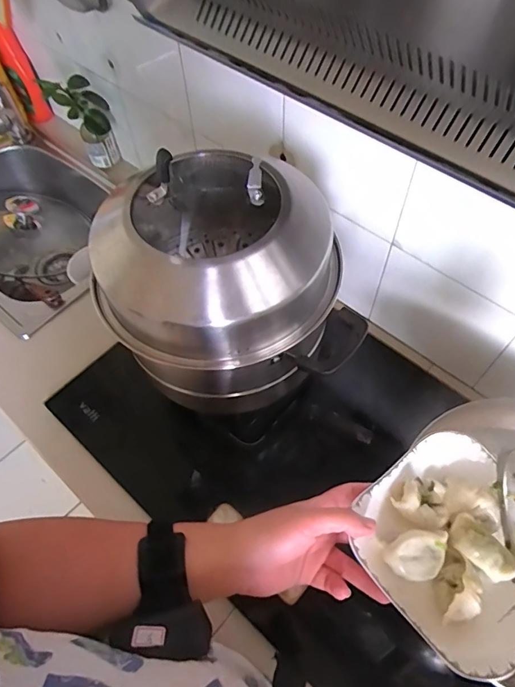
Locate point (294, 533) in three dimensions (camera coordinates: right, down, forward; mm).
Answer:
(30, 153, 355)

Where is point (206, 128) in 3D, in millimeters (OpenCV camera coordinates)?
(-81, -350, 760)

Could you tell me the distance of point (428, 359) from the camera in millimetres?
735

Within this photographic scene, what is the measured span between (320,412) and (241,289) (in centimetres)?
28.6

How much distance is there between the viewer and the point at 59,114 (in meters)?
1.102

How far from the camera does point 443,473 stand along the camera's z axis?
41.8cm

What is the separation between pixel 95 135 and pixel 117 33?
185mm

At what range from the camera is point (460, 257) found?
1.868ft

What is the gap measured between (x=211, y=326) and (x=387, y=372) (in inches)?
16.04

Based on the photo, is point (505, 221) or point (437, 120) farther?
point (505, 221)

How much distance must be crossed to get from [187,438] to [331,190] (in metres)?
0.456

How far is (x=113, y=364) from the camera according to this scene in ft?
2.453

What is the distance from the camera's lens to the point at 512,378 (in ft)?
2.104

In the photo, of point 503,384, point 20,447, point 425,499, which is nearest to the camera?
point 425,499

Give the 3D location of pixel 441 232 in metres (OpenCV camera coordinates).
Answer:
(0.231, -0.137, 0.565)

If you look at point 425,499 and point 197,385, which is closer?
point 425,499

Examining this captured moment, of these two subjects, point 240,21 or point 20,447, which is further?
point 20,447

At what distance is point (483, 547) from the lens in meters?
0.358

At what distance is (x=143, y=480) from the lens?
75.0 cm

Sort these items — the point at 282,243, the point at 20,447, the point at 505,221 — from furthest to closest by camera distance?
the point at 20,447
the point at 505,221
the point at 282,243

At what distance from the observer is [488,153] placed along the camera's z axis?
0.346 m

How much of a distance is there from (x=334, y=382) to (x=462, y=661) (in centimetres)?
46.6

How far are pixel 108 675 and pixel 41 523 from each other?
0.155 metres
